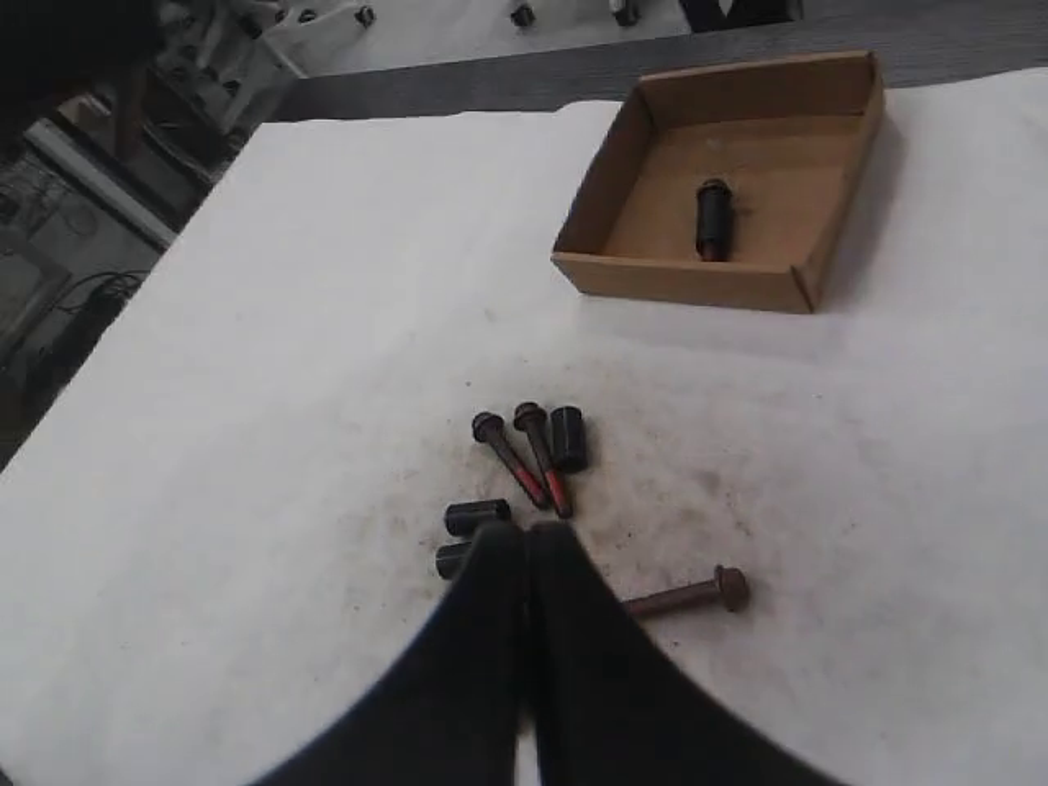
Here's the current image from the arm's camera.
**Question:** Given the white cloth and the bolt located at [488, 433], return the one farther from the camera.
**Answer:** The white cloth

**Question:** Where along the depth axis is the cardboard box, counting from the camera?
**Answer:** 51.2 cm

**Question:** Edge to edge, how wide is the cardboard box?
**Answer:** 16.5 cm

